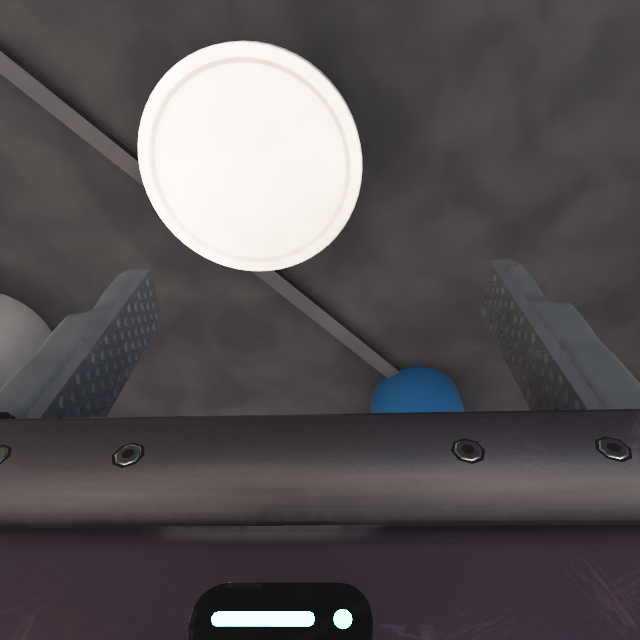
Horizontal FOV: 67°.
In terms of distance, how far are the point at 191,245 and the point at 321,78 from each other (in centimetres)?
9.1

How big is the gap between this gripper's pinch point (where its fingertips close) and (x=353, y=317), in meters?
0.170

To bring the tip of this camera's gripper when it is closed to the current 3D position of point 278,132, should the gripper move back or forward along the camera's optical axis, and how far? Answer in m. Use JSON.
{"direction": "forward", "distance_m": 0.031}

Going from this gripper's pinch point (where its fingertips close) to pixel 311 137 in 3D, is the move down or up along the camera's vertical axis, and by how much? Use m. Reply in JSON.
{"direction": "up", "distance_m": 0.064}

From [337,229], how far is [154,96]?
9.0cm

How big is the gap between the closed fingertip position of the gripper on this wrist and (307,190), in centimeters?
6.3

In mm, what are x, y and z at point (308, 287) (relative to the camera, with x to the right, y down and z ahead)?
(-8, -22, 320)

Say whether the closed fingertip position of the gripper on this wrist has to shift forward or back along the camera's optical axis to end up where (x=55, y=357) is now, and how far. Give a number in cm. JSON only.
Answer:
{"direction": "back", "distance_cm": 4.7}

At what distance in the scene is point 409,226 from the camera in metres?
0.296

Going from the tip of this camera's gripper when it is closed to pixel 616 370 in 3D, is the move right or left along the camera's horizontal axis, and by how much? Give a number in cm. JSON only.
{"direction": "right", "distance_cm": 6.5}

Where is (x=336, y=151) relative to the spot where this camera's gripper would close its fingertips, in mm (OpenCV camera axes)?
(7, -60, 35)

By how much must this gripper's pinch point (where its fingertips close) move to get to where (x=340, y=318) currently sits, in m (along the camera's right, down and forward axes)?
(0.015, 0.009, 0.169)

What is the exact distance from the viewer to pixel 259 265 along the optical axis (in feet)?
0.736

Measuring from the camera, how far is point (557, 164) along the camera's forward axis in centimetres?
27.5

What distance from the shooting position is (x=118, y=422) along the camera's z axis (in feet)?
0.256

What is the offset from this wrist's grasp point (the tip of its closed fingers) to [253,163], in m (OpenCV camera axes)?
(-0.027, -0.056, 0.038)

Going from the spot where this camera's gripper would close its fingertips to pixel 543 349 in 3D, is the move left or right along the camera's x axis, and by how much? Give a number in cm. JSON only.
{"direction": "right", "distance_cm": 5.4}

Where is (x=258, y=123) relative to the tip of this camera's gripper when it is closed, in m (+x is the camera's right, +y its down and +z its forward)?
(-0.024, -0.069, 0.030)

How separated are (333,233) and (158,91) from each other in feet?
0.294

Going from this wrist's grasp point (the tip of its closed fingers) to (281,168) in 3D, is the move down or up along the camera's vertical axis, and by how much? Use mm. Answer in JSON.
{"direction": "up", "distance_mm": 54}
